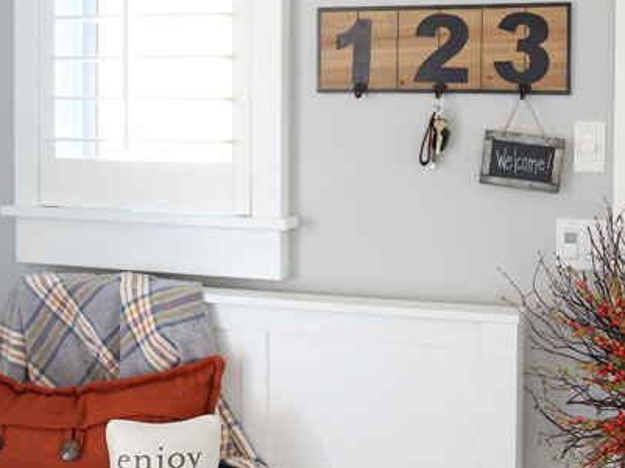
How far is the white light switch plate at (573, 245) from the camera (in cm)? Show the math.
Edge pixels: (576, 219), (576, 270)
Real span ≈ 11.5 cm
Span in pixels = 270 − 219 = 51 px
Focal length ≈ 1020 px
Depth = focal length × real span / span in pixels = 1020 × 11.5 / 51 = 230.0 cm
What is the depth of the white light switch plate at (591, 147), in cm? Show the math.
Edge pixels: (590, 120), (590, 174)
Real span ≈ 12.0 cm
Span in pixels = 174 − 120 = 54 px
Depth = focal length × real span / span in pixels = 1020 × 12.0 / 54 = 226.7 cm
